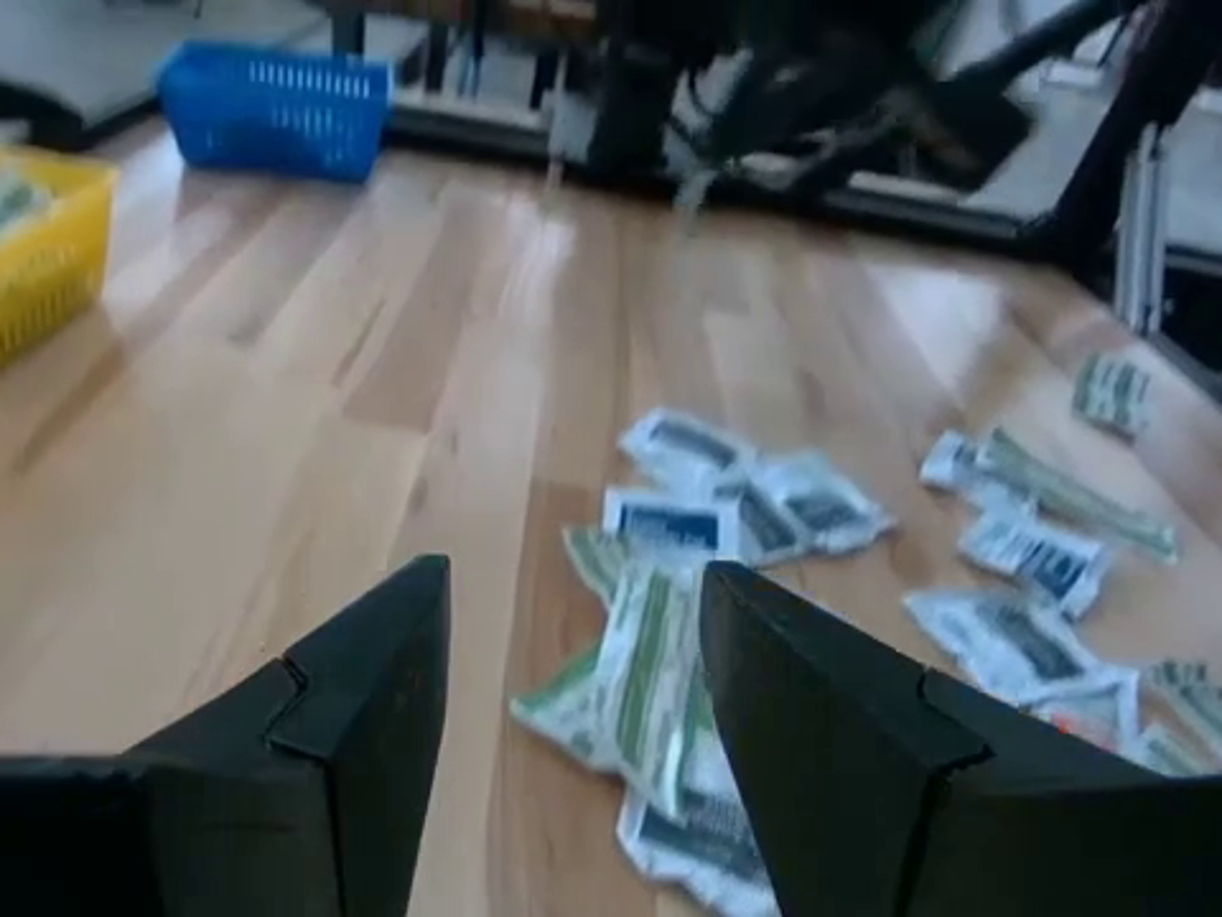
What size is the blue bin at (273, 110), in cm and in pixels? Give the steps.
Real span ≈ 14.2 cm
Opposite edges: (162, 100), (382, 122)
Span in pixels = √((382 - 162)² + (122 - 100)²) = 221 px
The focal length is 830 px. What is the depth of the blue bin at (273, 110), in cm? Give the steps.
Distance from the camera = focal length · real span / span in pixels = 830 · 14.2 / 221 = 53.3 cm
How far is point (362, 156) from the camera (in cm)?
57.3
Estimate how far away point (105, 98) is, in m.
0.580
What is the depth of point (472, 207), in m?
0.585
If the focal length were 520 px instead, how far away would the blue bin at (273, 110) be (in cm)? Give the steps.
Distance from the camera = focal length · real span / span in pixels = 520 · 14.2 / 221 = 33.4 cm
